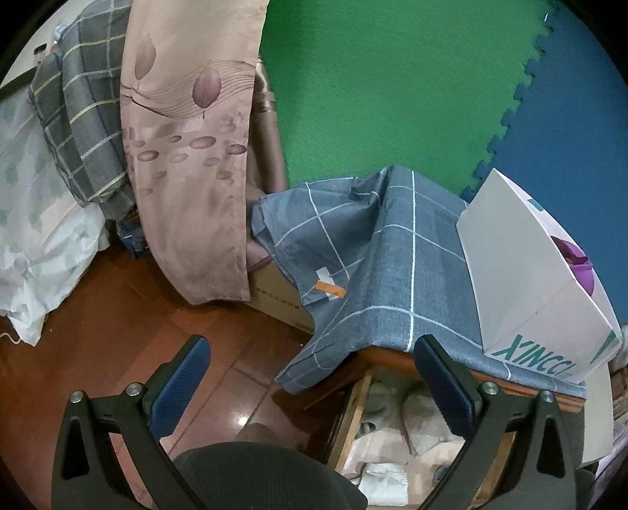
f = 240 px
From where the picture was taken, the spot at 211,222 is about forty-nine centimetres away.
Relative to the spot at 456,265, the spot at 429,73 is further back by ten centimetres.
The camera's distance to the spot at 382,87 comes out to forty-two centimetres.
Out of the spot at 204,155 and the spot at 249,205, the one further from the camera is the spot at 249,205.
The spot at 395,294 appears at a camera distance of twenty centimetres.
